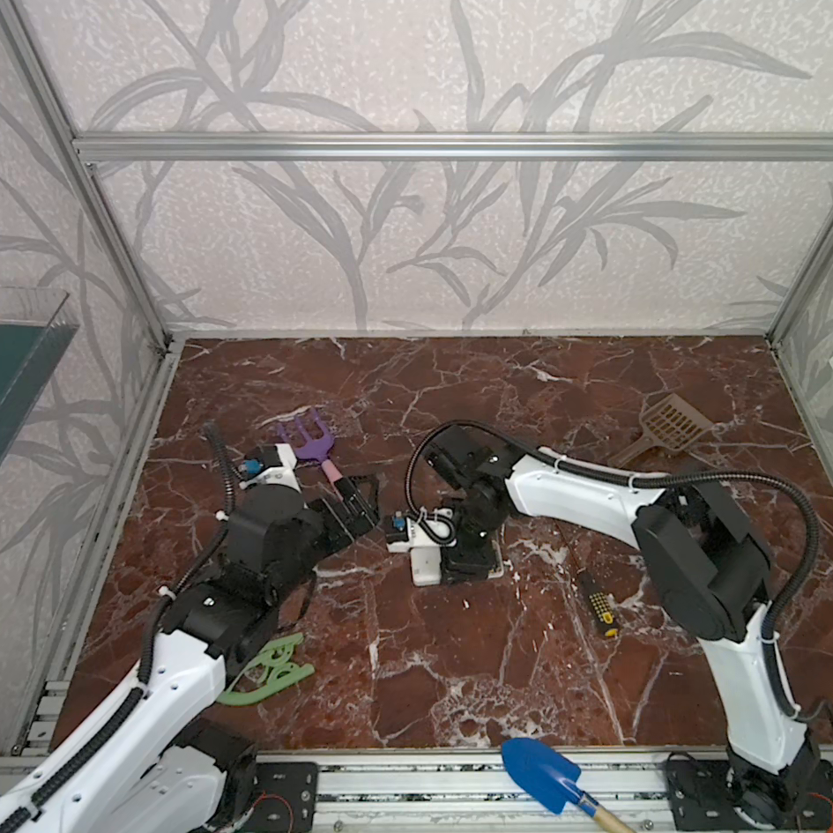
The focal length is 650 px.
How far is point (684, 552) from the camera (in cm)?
54.3
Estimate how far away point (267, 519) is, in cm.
59.7
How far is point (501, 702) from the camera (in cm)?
83.3
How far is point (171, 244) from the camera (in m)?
1.129
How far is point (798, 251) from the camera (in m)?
1.154
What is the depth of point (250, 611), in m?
0.586
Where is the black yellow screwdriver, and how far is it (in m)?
(599, 604), 0.888 m
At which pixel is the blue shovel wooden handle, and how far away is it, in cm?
(551, 777), 76.9 cm
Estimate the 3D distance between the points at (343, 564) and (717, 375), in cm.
74.9
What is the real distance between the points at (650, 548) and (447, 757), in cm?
43.1
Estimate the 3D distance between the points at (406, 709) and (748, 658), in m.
0.436
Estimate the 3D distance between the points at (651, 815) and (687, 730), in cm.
11.1
